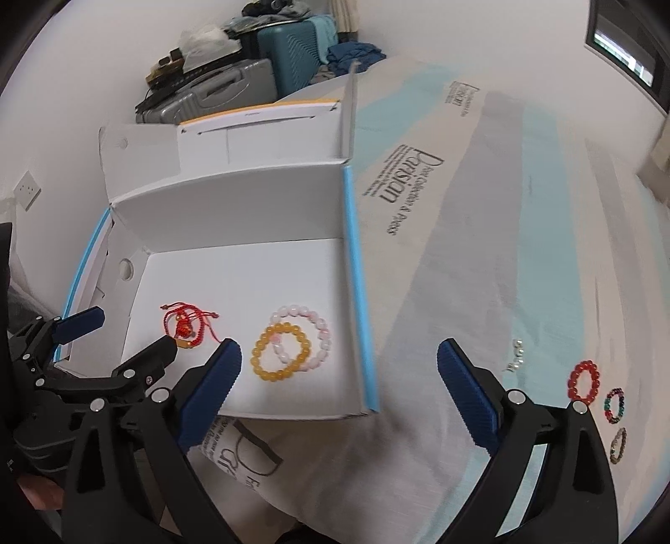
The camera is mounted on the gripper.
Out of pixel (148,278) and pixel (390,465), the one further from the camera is pixel (148,278).
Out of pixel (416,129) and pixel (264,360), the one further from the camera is pixel (416,129).
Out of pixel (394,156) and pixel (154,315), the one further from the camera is pixel (394,156).
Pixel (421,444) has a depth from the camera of 21 cm.
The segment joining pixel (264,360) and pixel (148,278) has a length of 24 cm.
